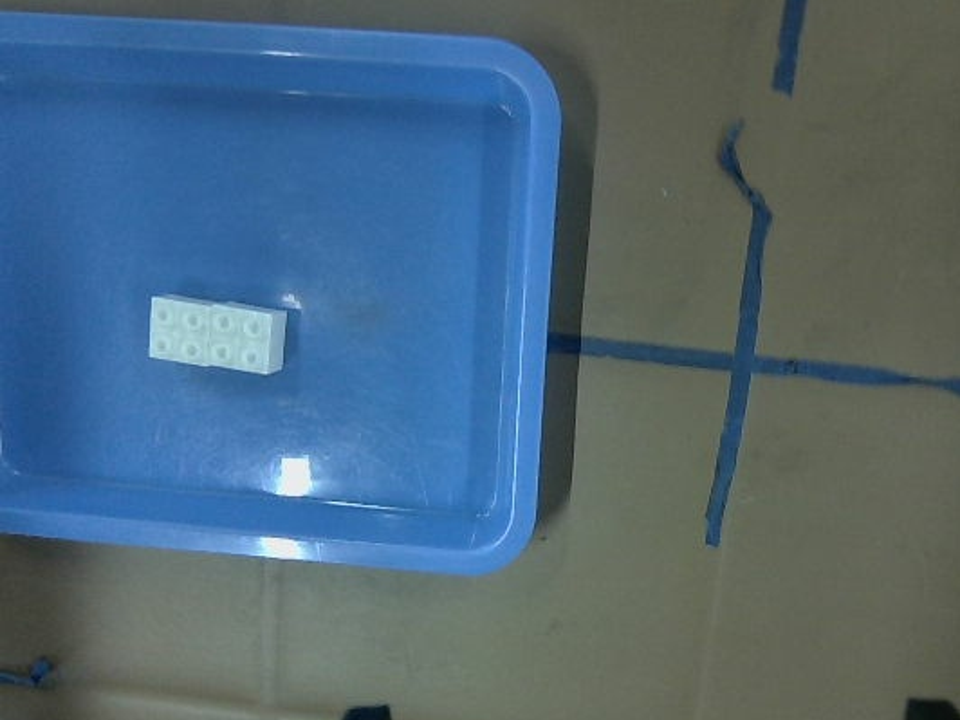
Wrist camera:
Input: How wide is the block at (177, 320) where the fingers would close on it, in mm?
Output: 31
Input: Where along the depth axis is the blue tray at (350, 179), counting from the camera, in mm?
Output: 430
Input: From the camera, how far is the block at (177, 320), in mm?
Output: 433
